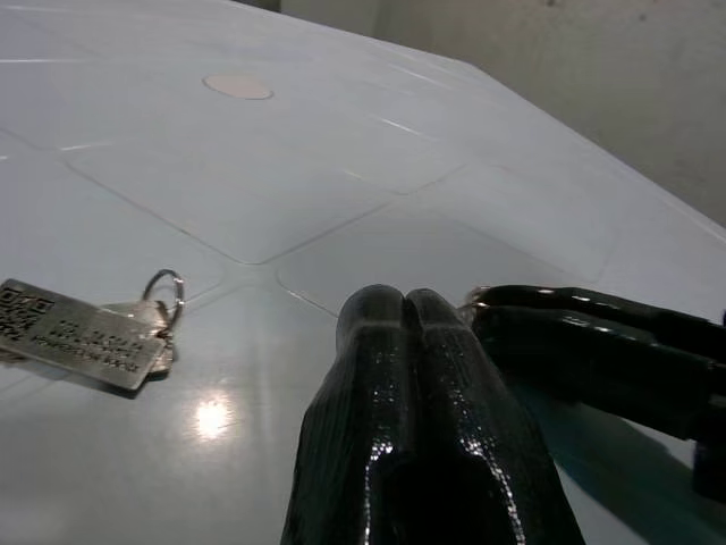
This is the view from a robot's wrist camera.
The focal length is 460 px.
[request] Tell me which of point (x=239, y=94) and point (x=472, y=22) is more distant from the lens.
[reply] Farther: point (x=472, y=22)
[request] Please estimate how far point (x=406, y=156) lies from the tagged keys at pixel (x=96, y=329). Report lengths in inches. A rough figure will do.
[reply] Estimated: 9 inches.
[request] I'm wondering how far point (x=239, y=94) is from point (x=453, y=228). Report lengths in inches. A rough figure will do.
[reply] Somewhere around 7 inches.
